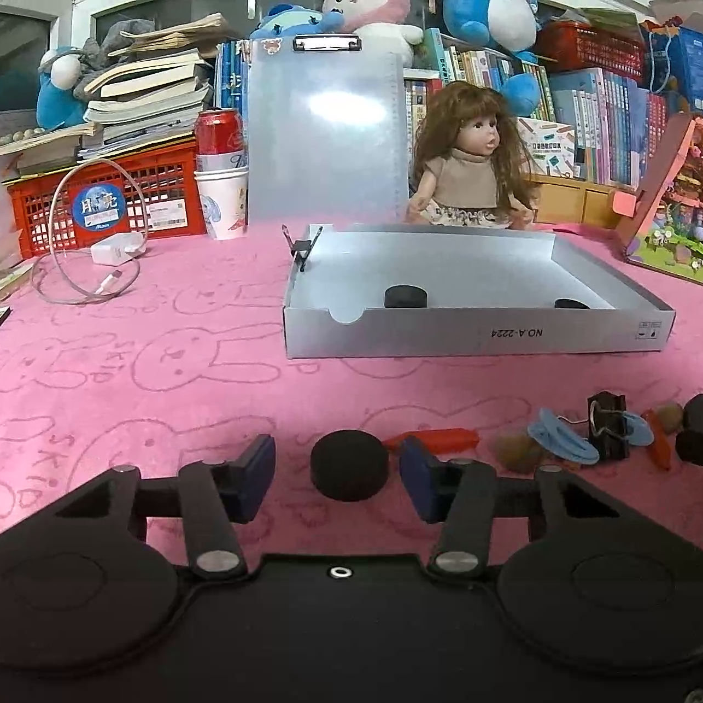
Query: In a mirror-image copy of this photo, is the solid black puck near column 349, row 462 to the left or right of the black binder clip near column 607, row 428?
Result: right
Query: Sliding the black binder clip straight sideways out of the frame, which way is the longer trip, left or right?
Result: left
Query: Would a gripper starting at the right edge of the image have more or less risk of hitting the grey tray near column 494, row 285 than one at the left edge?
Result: more
